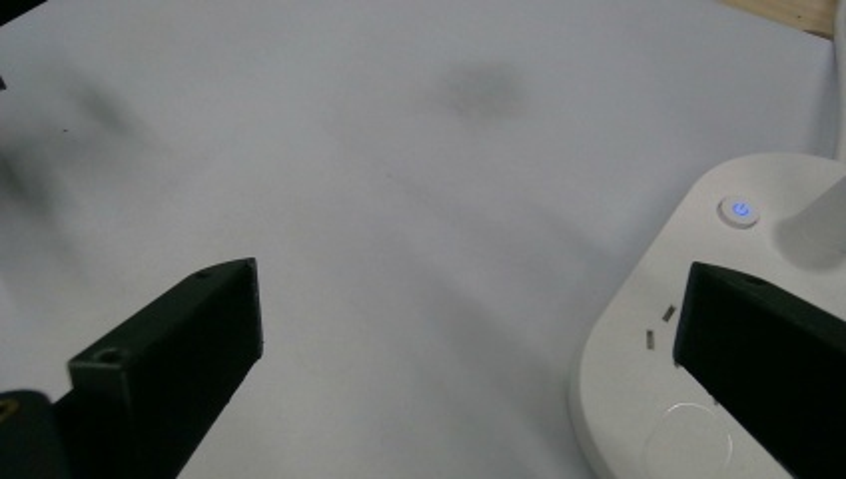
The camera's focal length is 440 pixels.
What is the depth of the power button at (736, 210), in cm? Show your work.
True size ≈ 1.5 cm
Edge pixels: (724, 199), (751, 225)
Size in the image = √((751 − 724)² + (225 − 199)²) = 37 px
Distance from the camera = focal length × true size ÷ size in the image = 440 × 1.5 ÷ 37 = 17.8 cm
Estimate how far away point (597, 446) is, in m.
0.157
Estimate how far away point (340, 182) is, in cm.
26.9
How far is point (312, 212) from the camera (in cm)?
26.2
